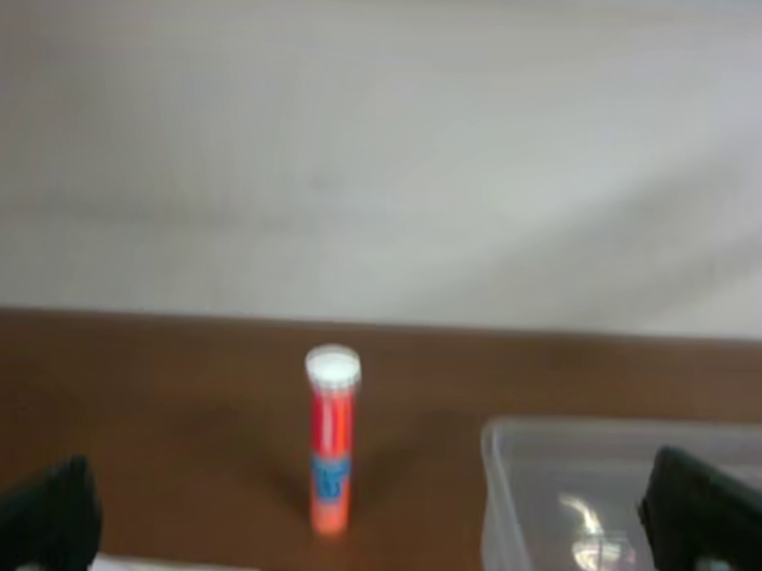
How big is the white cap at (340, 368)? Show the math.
Physical size ≈ 3.2 cm
Opposite edges: (307, 368), (359, 368)
Apparent size = 359 - 307 = 52 px
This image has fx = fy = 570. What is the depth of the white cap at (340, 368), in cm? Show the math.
Depth = focal length * physical size / apparent size = 570 * 3.2 / 52 = 35.1 cm
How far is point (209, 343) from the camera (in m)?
0.62
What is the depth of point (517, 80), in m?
0.57
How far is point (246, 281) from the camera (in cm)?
65.9
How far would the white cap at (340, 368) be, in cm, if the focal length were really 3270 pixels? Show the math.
Depth = focal length * physical size / apparent size = 3270 * 3.2 / 52 = 201.2 cm
